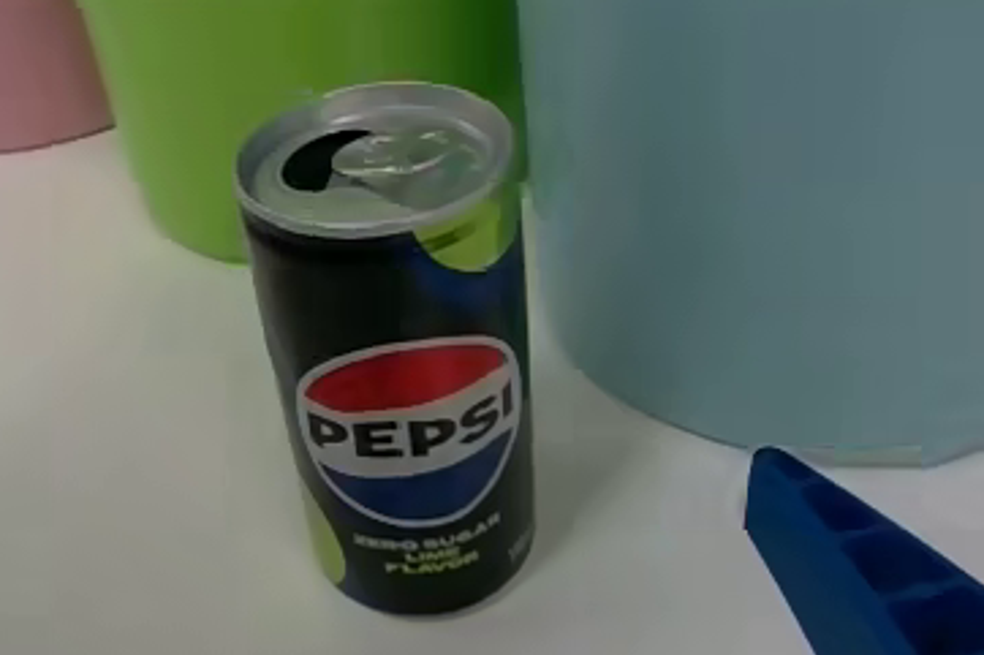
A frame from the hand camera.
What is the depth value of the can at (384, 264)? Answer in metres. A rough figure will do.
In camera coordinates, the can at (384, 264) has a depth of 0.18 m.
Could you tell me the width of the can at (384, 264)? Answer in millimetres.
The real width of the can at (384, 264) is roughly 48 mm.
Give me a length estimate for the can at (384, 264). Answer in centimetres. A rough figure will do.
At its longest, the can at (384, 264) measures roughly 11 cm.
